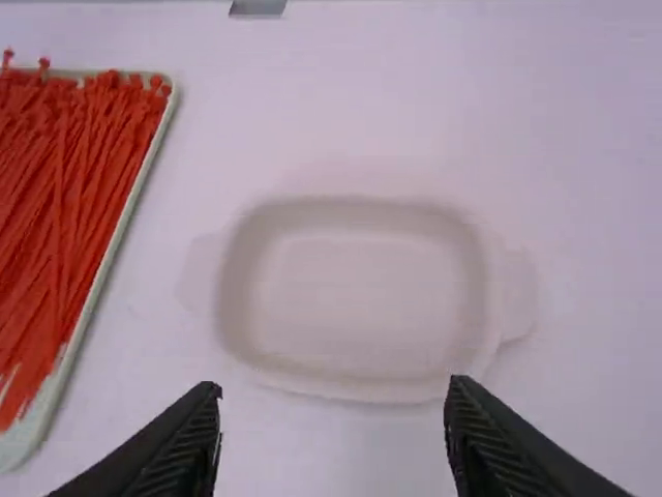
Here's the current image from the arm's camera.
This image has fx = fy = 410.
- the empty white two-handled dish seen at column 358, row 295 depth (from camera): 30.6 cm
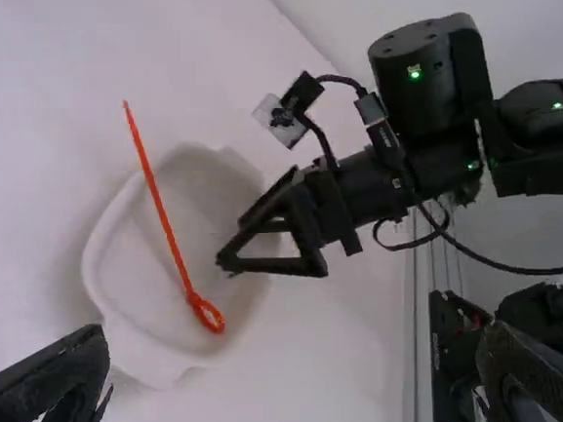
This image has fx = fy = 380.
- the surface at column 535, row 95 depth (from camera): 25.7 cm
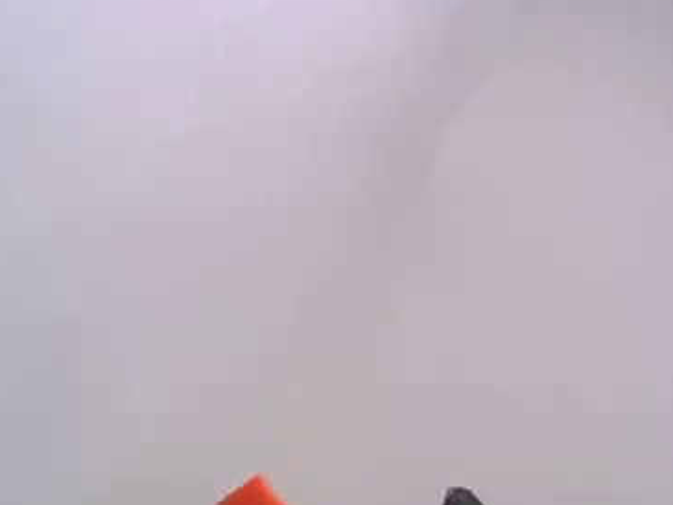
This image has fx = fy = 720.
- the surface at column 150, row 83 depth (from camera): 48.9 cm
